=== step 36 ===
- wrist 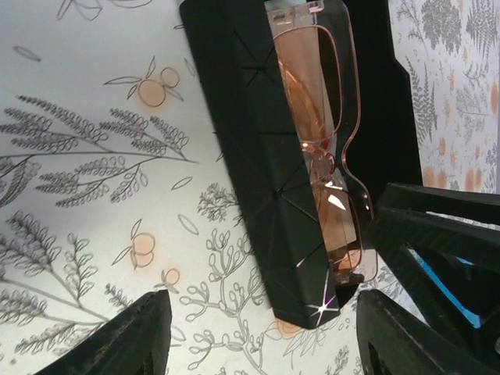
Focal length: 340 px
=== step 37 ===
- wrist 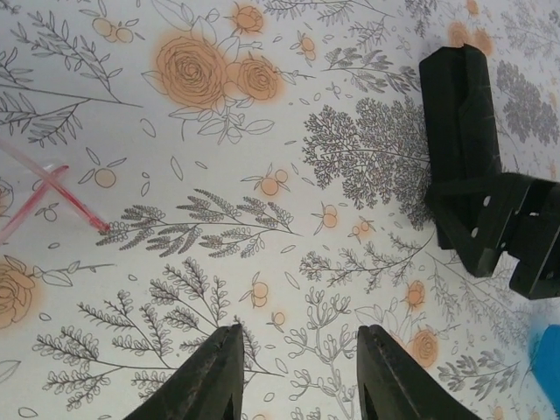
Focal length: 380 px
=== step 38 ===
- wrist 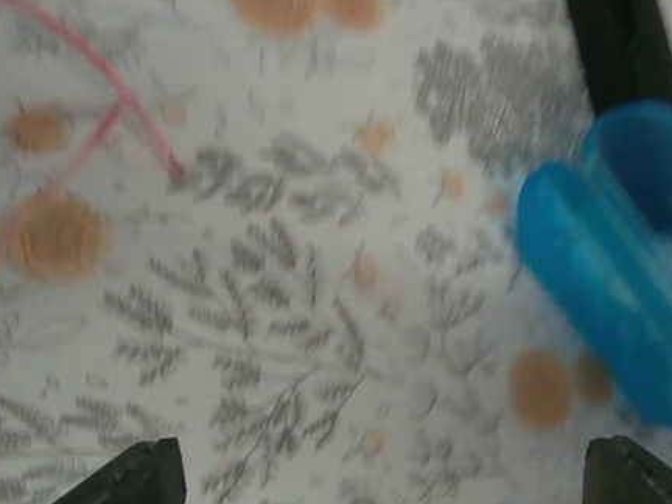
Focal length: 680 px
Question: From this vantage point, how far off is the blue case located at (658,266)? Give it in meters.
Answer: approx. 0.343 meters

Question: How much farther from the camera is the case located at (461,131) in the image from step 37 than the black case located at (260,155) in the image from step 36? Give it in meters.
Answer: 0.143 meters

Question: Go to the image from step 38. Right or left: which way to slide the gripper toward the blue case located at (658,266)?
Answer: right

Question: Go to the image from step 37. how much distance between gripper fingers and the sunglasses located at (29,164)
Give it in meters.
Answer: approx. 0.146 meters

